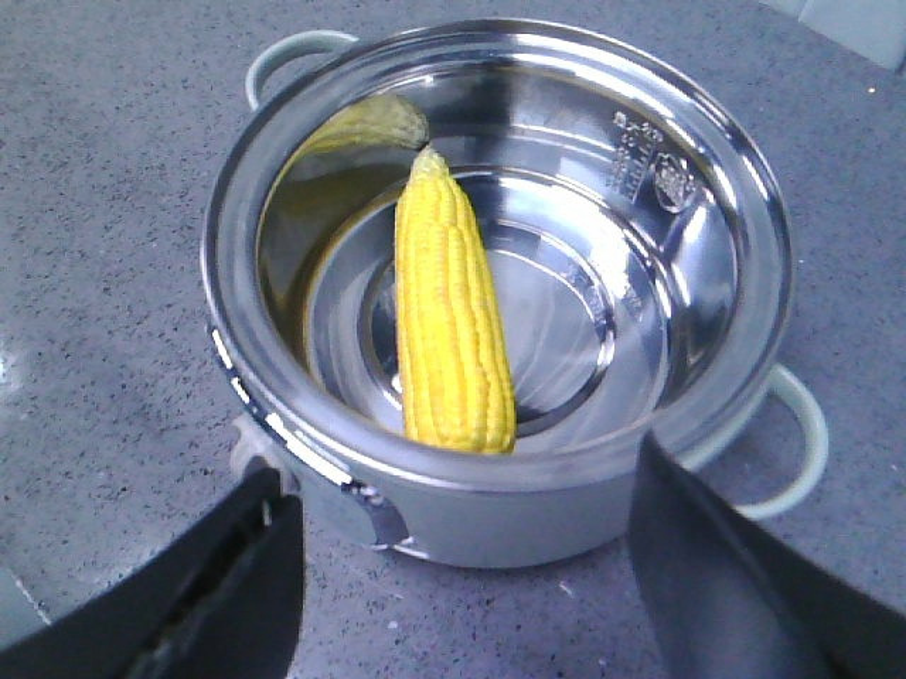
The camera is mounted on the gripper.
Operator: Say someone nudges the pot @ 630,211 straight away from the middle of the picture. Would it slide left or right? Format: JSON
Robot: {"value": "right"}
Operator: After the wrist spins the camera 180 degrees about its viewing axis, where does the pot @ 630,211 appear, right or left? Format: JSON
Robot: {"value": "left"}
